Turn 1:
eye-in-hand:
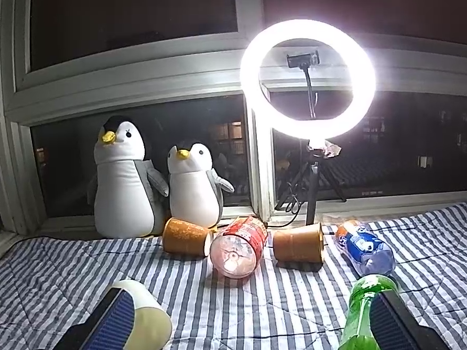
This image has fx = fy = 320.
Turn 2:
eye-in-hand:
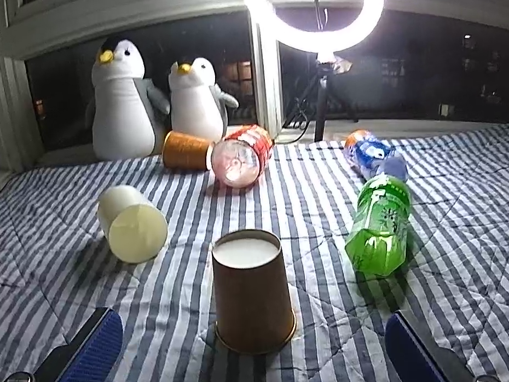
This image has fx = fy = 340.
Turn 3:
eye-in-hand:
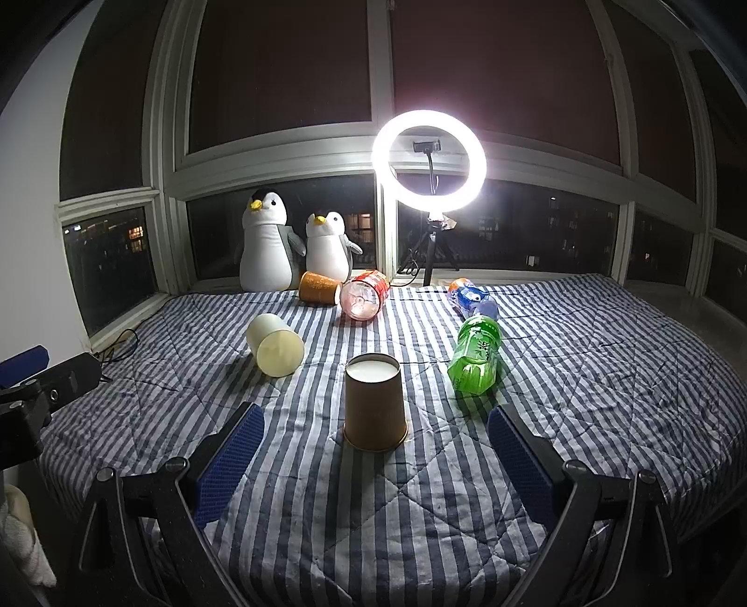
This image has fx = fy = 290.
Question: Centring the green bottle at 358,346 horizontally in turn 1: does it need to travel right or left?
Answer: left

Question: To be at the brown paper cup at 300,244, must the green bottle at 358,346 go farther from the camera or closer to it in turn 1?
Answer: farther

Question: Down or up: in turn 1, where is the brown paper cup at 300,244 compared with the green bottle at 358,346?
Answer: up

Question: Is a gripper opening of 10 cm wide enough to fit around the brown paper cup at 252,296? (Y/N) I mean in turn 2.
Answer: Y

